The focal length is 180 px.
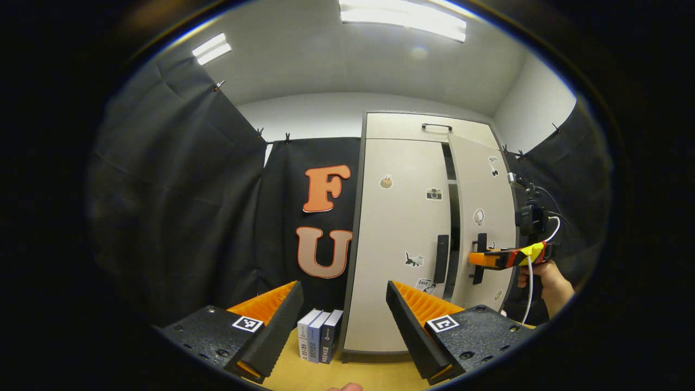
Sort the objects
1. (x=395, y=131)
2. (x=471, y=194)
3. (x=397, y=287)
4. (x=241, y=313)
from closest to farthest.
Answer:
1. (x=241, y=313)
2. (x=397, y=287)
3. (x=471, y=194)
4. (x=395, y=131)

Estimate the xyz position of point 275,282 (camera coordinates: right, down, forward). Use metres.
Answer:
(-0.442, 0.596, 0.907)

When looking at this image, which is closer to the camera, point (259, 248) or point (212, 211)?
point (212, 211)

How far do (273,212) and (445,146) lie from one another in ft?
3.302

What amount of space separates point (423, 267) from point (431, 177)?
29.2 cm

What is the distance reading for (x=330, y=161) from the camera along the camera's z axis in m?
1.099

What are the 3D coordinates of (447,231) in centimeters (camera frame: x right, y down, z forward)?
(27.3, 10.2, 40.5)

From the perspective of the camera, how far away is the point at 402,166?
0.494 meters

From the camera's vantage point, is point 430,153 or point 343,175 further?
point 343,175

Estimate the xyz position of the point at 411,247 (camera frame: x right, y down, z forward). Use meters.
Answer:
(0.170, 0.144, 0.411)

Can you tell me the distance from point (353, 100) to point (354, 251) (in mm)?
2334

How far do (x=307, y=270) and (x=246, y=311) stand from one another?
96.5 cm

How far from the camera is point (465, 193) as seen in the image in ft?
1.241

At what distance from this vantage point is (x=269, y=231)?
990 mm

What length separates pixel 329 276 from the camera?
35.61 inches

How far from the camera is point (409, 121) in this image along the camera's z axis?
56.0cm

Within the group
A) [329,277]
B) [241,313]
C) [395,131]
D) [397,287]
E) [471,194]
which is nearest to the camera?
[241,313]

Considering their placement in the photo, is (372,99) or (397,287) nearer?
(397,287)

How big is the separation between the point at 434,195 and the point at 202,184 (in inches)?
37.67

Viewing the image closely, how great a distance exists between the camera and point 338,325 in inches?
17.44

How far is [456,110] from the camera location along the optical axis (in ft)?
6.302

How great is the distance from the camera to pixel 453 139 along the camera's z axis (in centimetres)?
43.5

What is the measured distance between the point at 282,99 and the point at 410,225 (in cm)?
278.8
